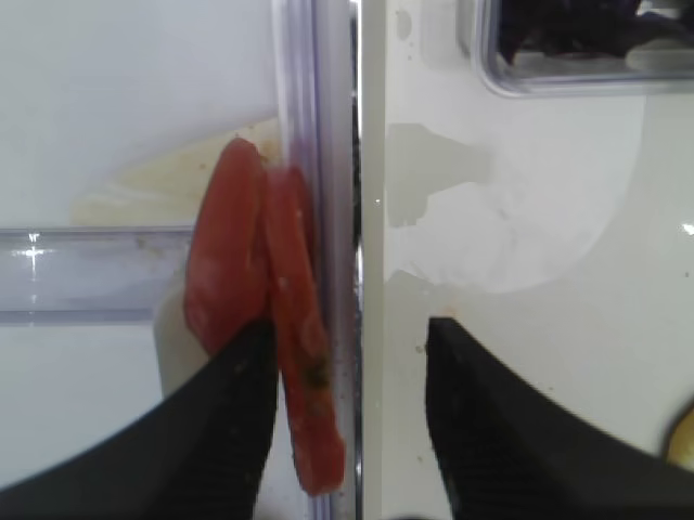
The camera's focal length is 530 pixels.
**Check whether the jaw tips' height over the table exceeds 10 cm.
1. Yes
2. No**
2

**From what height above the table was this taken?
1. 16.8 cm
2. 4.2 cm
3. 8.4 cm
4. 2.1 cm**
1

